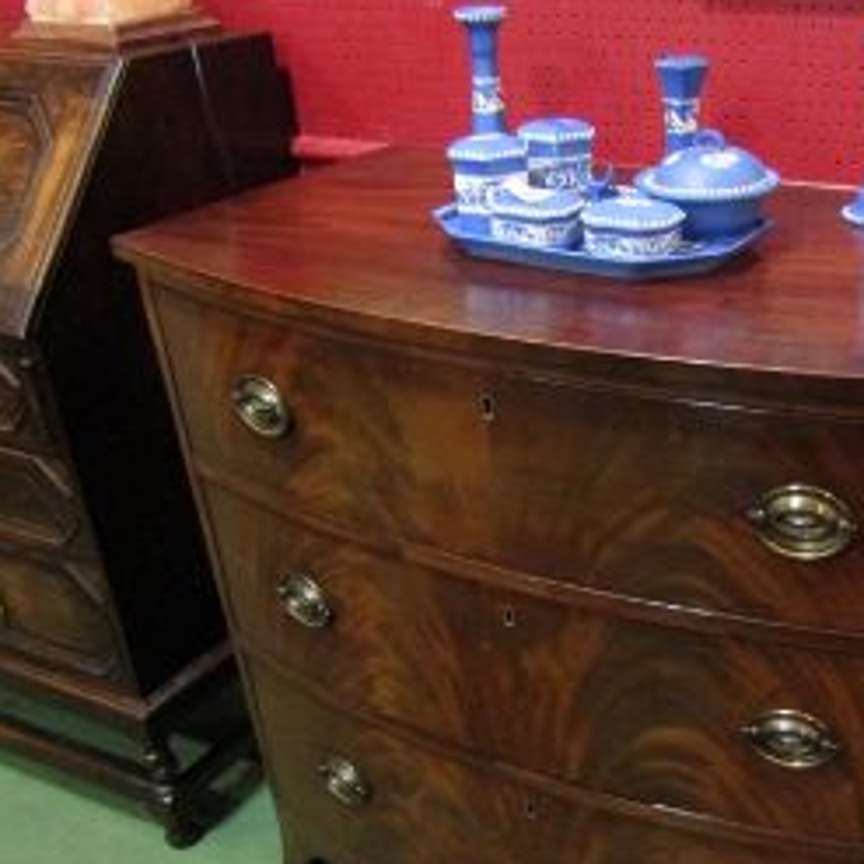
Quick one: depth of the top drawer near (613, 480)? (in centimetres) Roughly is fine.
146
